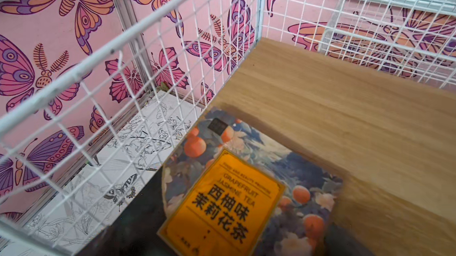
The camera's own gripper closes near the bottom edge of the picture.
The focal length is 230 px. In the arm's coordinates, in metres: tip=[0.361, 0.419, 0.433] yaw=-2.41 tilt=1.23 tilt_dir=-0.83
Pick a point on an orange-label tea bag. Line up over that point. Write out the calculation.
Orange-label tea bag: pixel (229, 203)
Spot straight below the gripper: (222, 240)
Gap right in the image ≈ 0.003 m
Gap up in the image ≈ 0.014 m
Image right, in the arm's axes = (cos(yaw), sin(yaw)) = (cos(-2.41), sin(-2.41)) = (-0.744, -0.668)
Image up, in the arm's axes = (-sin(yaw), cos(yaw)) = (0.668, -0.744)
Move = gap right * image right + gap up * image up = 0.003 * (-0.744, -0.668) + 0.014 * (0.668, -0.744) = (0.007, -0.012) m
New position = tip + move = (0.361, 0.419) + (0.007, -0.012) = (0.368, 0.407) m
Distance to move = sqrt(0.007^2 + (-0.012)^2) = 0.014 m
Lined up to begin with (within 0.02 m)? 0.014 < 0.02, so yes
